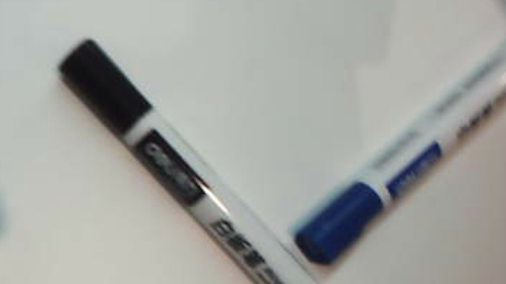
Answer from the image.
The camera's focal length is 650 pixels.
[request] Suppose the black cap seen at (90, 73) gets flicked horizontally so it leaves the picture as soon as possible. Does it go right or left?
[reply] left
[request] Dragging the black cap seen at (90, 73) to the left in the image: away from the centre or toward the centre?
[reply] away from the centre
